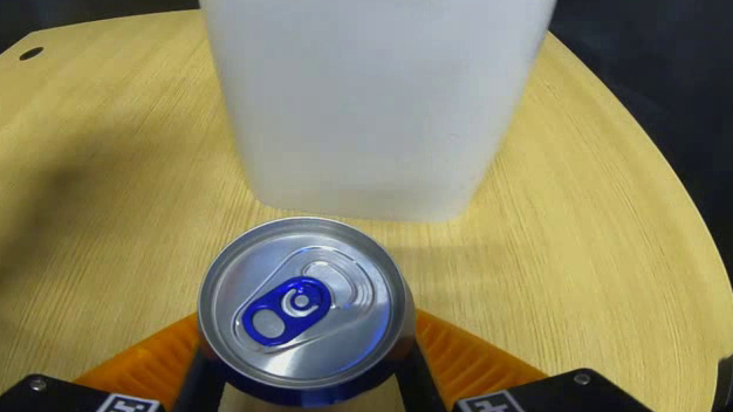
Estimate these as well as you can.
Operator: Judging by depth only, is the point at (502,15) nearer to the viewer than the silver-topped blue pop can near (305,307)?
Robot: no
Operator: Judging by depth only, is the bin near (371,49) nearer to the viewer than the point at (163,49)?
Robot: yes
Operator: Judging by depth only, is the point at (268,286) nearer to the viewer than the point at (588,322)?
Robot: yes
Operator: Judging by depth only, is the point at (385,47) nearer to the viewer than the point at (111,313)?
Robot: yes
